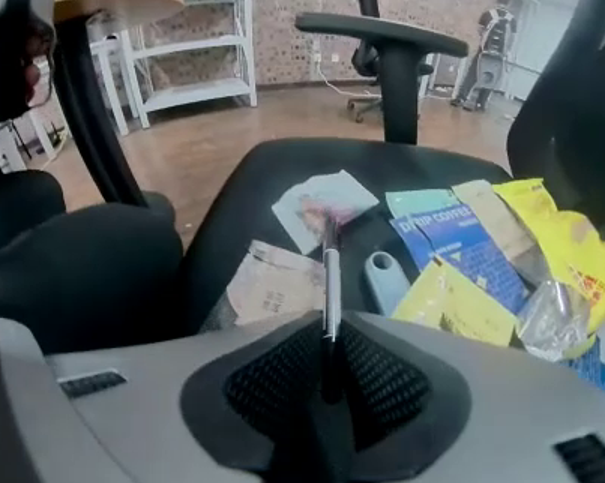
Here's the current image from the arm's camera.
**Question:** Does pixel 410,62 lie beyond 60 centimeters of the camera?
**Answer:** No.

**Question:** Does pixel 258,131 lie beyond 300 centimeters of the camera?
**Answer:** No.

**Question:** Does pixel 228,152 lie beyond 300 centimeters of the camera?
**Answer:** No.

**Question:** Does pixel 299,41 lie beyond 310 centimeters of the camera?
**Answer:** No.

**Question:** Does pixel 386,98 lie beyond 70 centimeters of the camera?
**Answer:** No.

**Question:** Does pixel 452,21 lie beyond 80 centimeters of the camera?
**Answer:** Yes.

